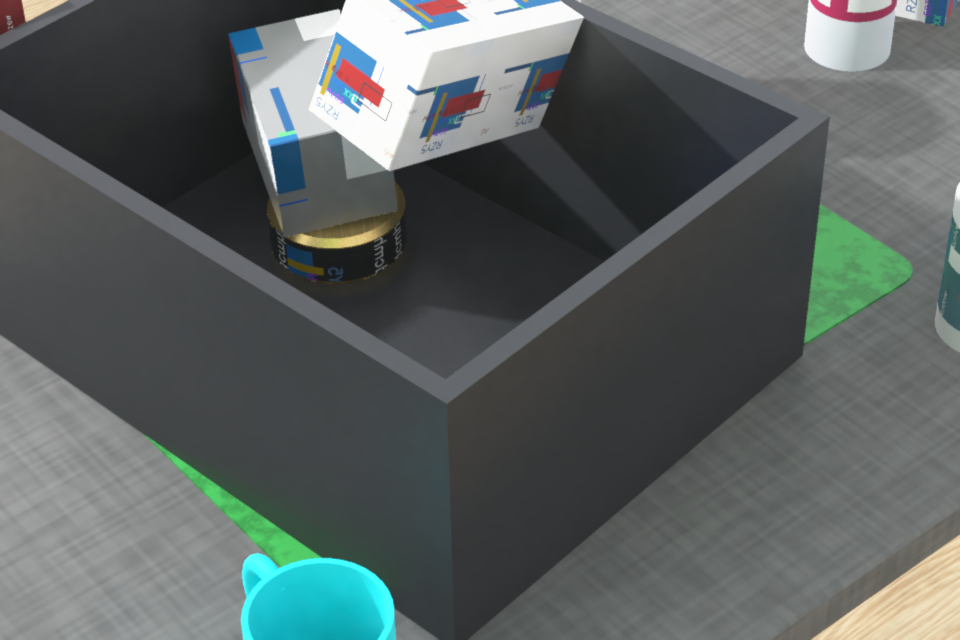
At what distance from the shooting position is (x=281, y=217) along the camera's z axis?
1.251 m

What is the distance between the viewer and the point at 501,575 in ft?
3.501

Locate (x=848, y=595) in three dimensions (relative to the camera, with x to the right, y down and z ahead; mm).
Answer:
(194, 145, 1106)

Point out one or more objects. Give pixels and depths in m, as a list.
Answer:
- box (441, 73): 1.114 m

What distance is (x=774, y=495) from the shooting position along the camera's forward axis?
114.8 cm

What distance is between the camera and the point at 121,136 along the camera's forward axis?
4.223ft

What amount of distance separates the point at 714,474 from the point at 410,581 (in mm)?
198

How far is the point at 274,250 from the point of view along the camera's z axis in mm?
1292

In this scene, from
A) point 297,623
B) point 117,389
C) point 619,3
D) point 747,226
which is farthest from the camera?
point 619,3

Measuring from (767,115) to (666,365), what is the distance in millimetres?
150

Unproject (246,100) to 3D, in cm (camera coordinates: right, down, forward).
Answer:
(-14.3, -13.4, 128.5)

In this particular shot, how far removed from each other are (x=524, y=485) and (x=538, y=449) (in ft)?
0.066

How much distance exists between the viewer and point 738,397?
3.903 ft

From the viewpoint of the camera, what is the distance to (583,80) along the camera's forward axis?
1225 millimetres

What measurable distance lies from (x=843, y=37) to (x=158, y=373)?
22.34 inches

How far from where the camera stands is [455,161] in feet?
4.430

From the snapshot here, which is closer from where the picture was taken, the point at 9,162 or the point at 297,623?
the point at 297,623

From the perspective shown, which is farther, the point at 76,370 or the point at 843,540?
the point at 76,370
